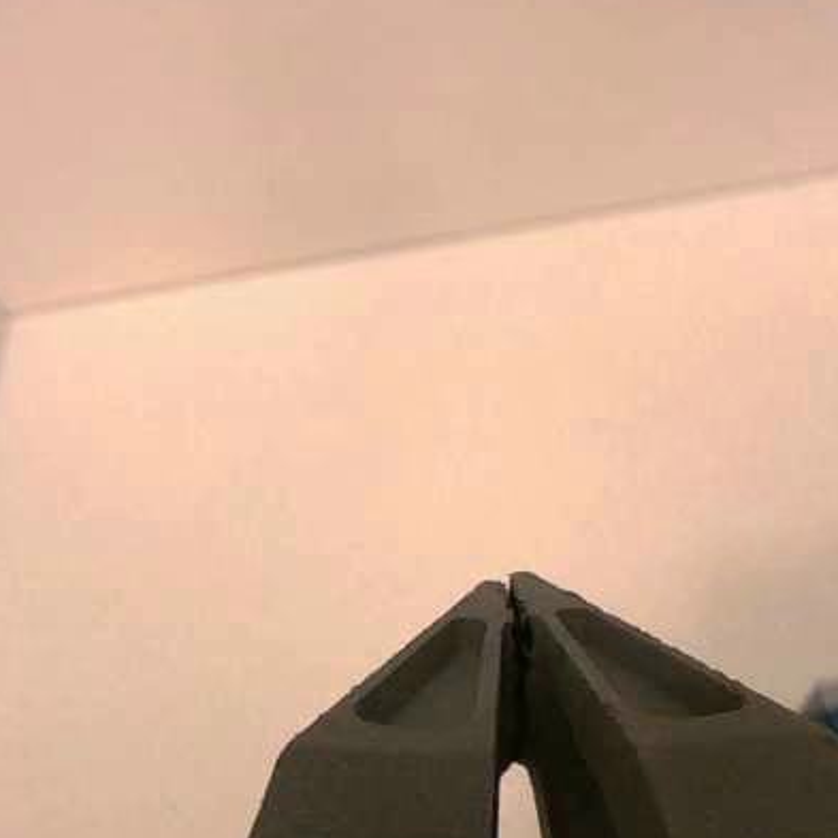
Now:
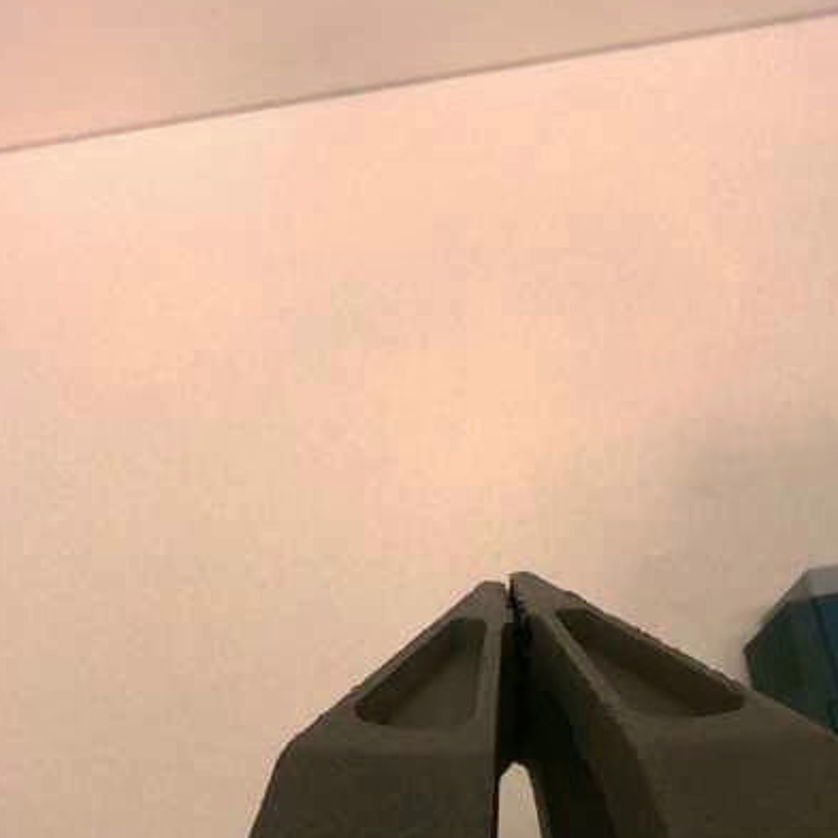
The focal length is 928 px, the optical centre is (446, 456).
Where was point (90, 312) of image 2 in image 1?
[152, 446]
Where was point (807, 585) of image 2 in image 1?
[817, 695]
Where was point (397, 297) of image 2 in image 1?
[432, 431]
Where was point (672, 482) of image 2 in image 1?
[692, 602]
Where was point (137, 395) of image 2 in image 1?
[193, 522]
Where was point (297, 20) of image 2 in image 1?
[343, 188]
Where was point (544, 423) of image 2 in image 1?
[570, 546]
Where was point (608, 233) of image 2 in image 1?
[626, 371]
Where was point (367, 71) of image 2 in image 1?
[405, 229]
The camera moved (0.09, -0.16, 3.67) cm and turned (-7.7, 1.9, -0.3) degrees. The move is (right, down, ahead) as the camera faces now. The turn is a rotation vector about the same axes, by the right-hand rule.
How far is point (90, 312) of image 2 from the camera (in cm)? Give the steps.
Same point in image 1: (152, 446)
Lens distortion: small
Without the rotation = (152, 446) rotated by (7.7, -1.9, 0.3) degrees = (115, 318)
Shift in x = 115 - 90 = 25 px
Pixels from centre = 115 - 446 = -331 px
Depth = (focal length * move right - pixels from centre * move ahead) / shift = (928 * 0.09 - (-331) * 3.67) / 25 = (83.52 - (-1214.77)) / 25 = 1298.29 / 25 = 51.9 cm
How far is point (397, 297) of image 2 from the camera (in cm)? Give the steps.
Same point in image 1: (432, 431)
Lens distortion: small
Without the rotation = (432, 431) rotated by (7.7, -1.9, 0.3) degrees = (401, 305)
Shift in y = 305 - 297 = 8 px, too small to triangulate
Depth by eye ≈ 49.8 cm
